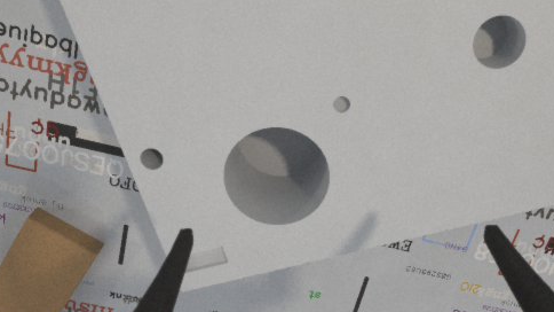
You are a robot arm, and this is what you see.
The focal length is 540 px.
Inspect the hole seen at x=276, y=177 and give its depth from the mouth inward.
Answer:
0.058 m
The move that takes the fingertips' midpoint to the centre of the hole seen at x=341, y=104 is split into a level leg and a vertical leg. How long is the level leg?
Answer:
0.021 m
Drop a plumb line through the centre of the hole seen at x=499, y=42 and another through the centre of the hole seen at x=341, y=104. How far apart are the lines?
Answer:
0.070 m
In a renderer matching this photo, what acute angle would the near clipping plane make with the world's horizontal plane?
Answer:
21 degrees
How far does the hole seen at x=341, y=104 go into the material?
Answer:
0.004 m
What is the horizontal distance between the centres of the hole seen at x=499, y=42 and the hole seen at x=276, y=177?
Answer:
0.111 m
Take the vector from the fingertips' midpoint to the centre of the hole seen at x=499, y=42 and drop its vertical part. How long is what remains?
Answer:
0.084 m
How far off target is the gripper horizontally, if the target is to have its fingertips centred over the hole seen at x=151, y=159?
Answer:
0.078 m
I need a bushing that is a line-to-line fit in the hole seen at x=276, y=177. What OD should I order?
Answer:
0.048 m
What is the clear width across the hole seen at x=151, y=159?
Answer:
0.010 m
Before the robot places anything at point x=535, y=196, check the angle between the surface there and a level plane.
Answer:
0 degrees
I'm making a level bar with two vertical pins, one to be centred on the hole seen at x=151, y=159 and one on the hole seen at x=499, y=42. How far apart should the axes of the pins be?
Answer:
0.157 m
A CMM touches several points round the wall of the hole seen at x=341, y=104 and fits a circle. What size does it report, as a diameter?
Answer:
0.007 m
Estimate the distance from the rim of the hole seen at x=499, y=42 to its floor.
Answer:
0.022 m
